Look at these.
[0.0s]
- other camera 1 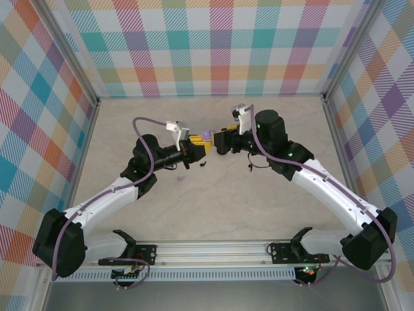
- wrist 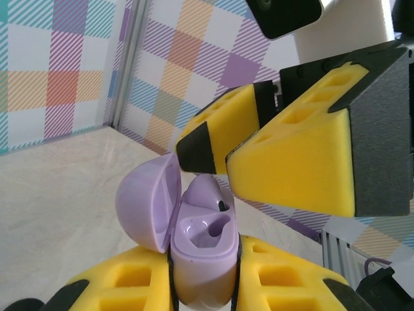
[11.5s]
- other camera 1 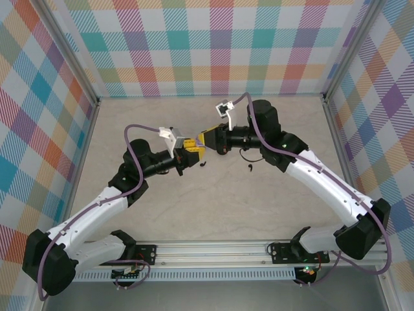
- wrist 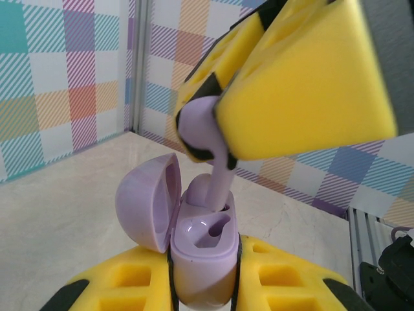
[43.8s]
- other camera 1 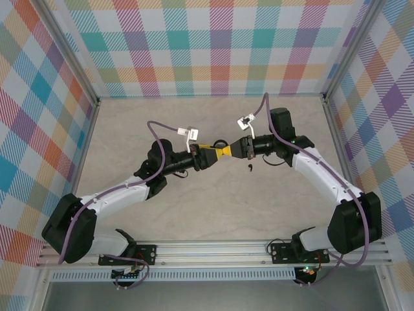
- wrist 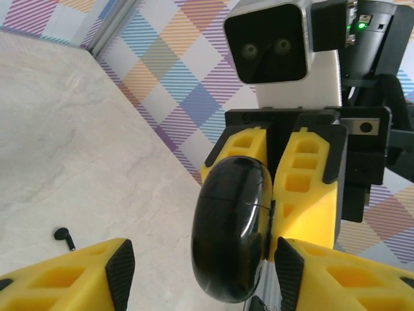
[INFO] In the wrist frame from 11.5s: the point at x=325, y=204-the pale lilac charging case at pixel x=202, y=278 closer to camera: the pale lilac charging case at pixel x=202, y=278
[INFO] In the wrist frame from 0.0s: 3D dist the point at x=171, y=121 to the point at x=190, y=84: 134 millimetres
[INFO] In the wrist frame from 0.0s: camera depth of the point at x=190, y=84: 750 millimetres
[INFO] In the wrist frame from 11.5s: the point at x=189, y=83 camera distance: 92 millimetres
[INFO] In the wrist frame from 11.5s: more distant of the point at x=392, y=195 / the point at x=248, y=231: the point at x=392, y=195
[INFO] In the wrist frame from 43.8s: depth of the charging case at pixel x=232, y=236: 76 millimetres
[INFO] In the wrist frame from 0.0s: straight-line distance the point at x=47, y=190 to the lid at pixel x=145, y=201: 515 millimetres
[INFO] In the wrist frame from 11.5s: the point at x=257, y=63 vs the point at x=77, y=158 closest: the point at x=257, y=63
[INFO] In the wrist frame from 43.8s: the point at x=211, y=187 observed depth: 86 millimetres
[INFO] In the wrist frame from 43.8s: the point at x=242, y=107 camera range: 674 millimetres
